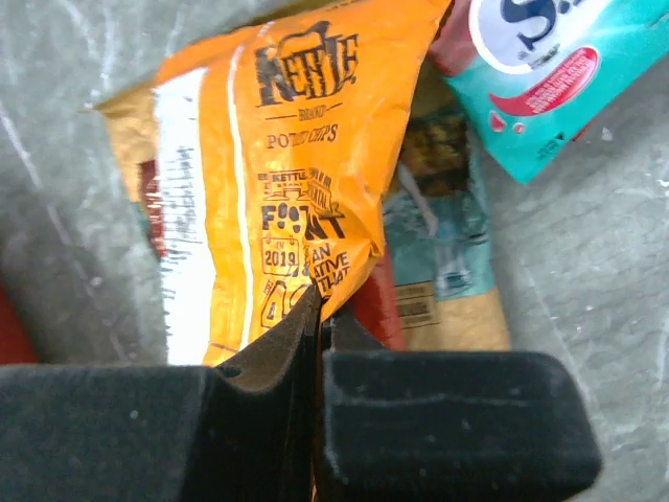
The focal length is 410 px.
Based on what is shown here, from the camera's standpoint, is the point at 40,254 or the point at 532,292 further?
the point at 40,254

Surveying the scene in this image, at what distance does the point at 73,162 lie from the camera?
282 millimetres

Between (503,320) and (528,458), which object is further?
(503,320)

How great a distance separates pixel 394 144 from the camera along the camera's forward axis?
0.121 m

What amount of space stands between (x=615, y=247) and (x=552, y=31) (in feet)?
0.418

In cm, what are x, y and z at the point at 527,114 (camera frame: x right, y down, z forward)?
(6.2, -4.5, 13.8)

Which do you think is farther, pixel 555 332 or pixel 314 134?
pixel 555 332

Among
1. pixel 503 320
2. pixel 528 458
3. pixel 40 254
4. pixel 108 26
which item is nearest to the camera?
pixel 528 458

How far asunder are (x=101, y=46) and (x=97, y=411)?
296mm

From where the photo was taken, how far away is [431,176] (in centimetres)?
18.8

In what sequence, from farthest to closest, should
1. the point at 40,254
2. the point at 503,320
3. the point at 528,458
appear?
the point at 40,254 → the point at 503,320 → the point at 528,458

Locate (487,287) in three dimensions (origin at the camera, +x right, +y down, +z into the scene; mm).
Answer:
(68, 18, 192)

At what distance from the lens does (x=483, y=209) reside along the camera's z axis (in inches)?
7.36

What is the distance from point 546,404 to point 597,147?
0.207 m

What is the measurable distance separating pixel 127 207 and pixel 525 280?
256mm

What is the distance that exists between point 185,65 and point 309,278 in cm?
12.2

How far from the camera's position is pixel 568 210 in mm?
209

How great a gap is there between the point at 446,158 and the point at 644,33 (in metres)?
0.079

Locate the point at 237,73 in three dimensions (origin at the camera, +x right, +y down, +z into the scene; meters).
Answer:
(-0.041, -0.068, 0.159)

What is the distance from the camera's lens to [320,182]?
133 millimetres

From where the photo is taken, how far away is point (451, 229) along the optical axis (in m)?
0.190

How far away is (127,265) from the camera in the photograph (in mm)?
287

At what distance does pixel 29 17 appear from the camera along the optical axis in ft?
0.881
